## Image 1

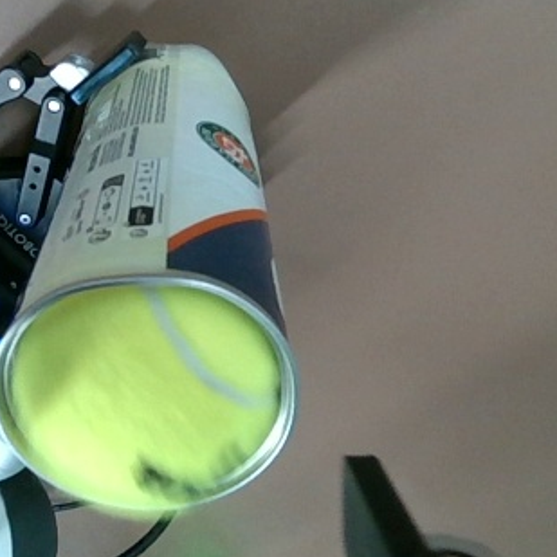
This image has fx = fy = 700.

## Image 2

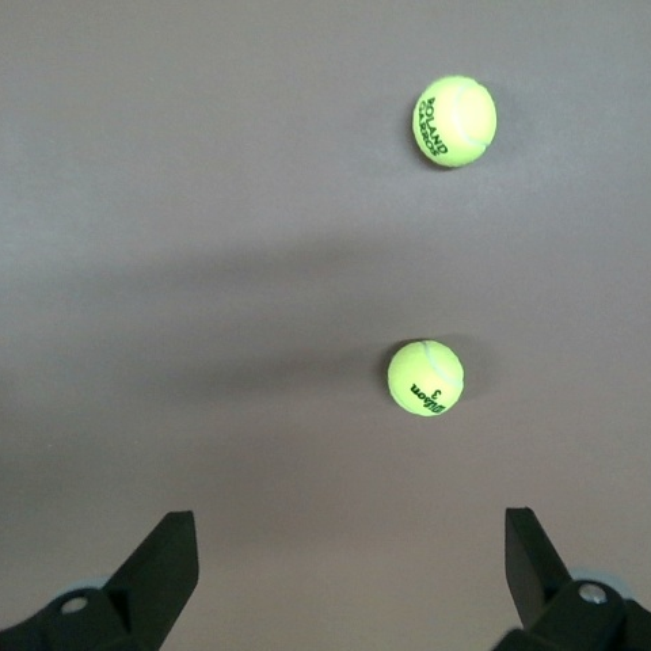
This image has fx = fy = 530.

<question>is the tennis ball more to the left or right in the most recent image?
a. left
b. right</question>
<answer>b</answer>
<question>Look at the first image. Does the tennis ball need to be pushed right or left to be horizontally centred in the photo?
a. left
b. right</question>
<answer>b</answer>
